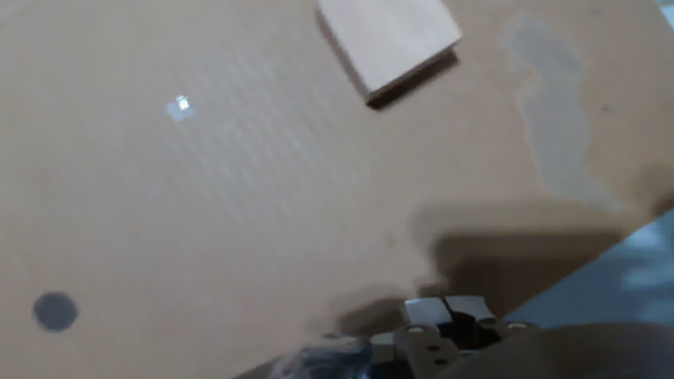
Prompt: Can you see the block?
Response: yes

